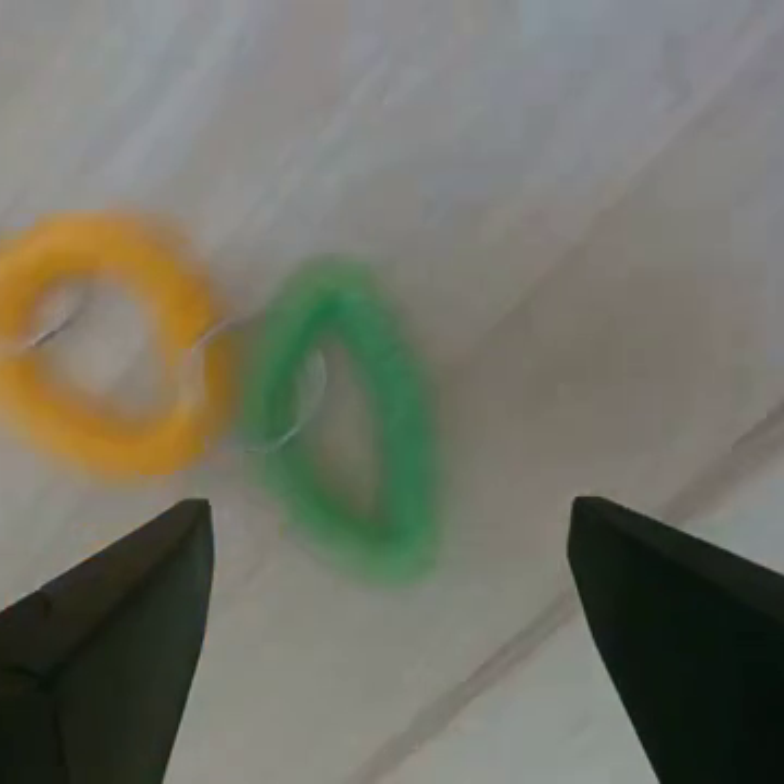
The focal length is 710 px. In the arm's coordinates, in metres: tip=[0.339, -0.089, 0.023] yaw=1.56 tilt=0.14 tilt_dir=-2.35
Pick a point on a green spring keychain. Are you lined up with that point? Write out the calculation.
Green spring keychain: at (347, 419)
Where the gripper would land: (386, 473)
Offset right in the image ~ -0.007 m
Offset up in the image ~ 0.010 m
Image right, in the arm's axes = (cos(yaw), sin(yaw)) = (cos(1.56), sin(1.56)) = (0.011, 1.000)
Image up, in the arm's axes = (-sin(yaw), cos(yaw)) = (-1.000, 0.011)
Move = offset right * image right + offset up * image up = -0.007 * (0.011, 1.000) + 0.010 * (-1.000, 0.011) = (-0.010, -0.007) m
Goal = tip + move = (0.339, -0.089) + (-0.010, -0.007) = (0.329, -0.096) m
Distance to move = sqrt((-0.010)**2 + (-0.007)**2) = 0.012 m
Lined up (within 0.02 m)? 0.012 < 0.02, so yes
